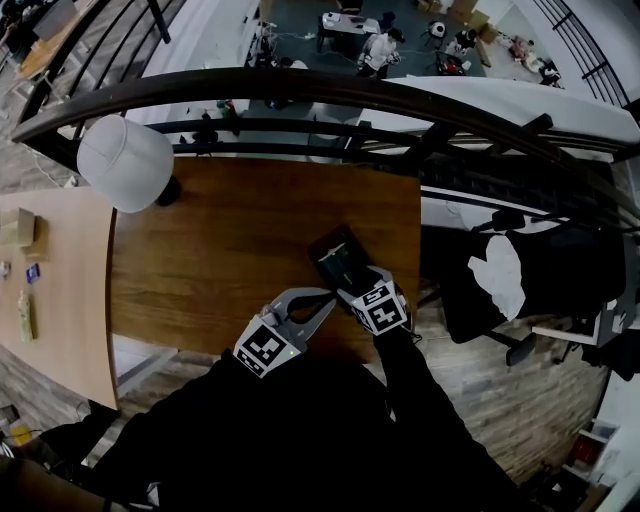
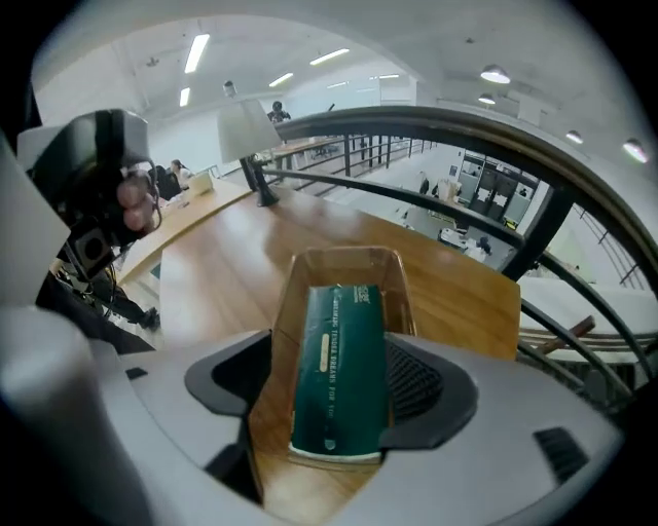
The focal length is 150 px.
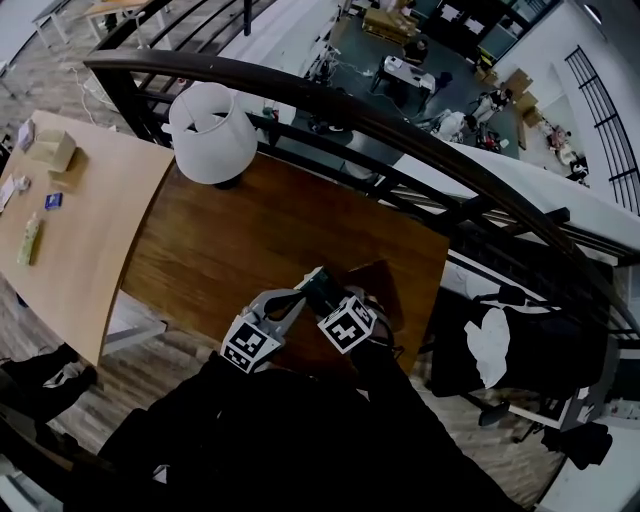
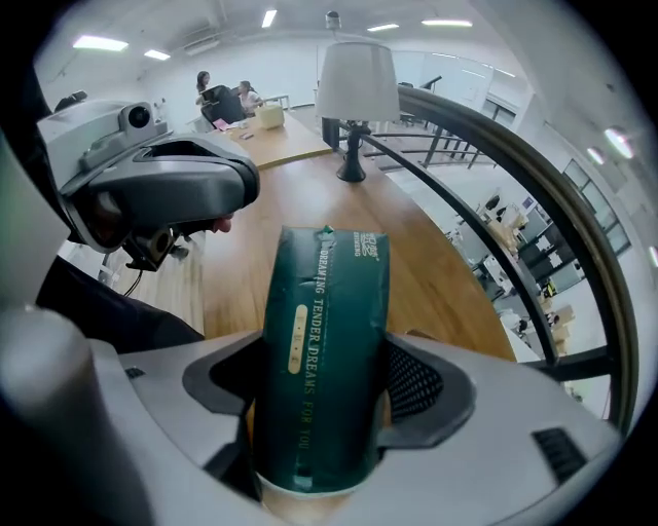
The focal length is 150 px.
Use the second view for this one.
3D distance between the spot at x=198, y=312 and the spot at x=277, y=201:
47.1 cm
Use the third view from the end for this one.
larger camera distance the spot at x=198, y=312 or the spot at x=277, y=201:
The spot at x=277, y=201
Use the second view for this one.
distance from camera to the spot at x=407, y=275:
27.6 cm
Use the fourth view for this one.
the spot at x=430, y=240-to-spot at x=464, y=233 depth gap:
383.5 cm
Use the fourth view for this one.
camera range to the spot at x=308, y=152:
56.4 cm
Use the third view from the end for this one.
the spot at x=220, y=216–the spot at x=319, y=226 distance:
47.7 cm
